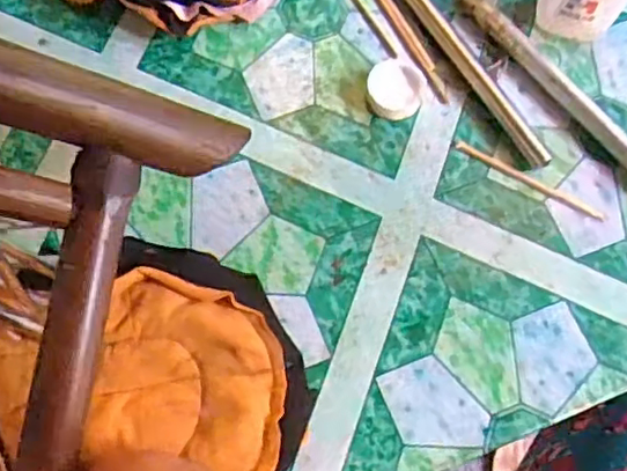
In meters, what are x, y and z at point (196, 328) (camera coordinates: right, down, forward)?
(-0.057, 0.045, 0.337)

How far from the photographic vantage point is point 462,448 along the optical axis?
0.338 m

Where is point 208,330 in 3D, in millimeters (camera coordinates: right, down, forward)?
(-51, 46, 337)

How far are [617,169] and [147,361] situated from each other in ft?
0.889

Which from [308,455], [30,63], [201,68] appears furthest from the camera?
[201,68]

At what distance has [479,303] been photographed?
14.35 inches

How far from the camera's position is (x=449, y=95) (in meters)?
0.404

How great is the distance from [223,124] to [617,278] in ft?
0.722

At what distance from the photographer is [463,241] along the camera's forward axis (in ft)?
1.236

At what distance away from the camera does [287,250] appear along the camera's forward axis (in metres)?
0.368

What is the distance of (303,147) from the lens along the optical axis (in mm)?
389

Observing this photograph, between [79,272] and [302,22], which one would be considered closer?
[79,272]

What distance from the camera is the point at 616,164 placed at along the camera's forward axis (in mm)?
394

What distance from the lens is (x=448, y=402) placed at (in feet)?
1.135

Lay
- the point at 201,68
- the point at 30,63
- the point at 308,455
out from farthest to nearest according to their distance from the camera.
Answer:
the point at 201,68, the point at 308,455, the point at 30,63

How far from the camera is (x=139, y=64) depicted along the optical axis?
39.9cm

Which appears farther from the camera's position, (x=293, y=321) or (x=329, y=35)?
(x=329, y=35)

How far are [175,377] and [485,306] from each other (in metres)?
0.161

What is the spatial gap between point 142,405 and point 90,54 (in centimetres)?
20.1

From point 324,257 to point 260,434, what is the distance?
9.7cm

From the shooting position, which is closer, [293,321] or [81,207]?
[81,207]

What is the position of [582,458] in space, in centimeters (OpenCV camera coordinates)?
(18.1, 15.0, 47.4)

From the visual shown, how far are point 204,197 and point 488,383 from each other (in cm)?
17.5
